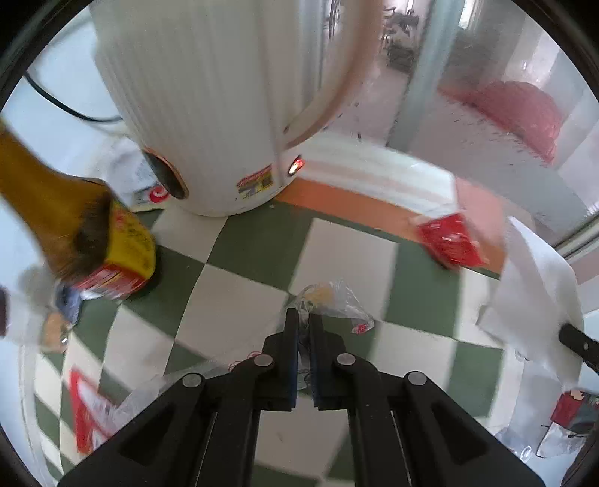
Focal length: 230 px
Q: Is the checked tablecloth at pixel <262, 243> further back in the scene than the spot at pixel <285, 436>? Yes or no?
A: yes
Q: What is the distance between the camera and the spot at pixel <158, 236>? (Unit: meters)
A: 0.215 m
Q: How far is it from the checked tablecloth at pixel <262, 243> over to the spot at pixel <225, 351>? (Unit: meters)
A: 0.102 m
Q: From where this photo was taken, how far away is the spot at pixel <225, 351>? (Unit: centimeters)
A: 17.1 cm
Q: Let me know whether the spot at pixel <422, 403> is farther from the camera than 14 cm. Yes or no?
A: no
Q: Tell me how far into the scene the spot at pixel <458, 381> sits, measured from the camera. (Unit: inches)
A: 6.2 in
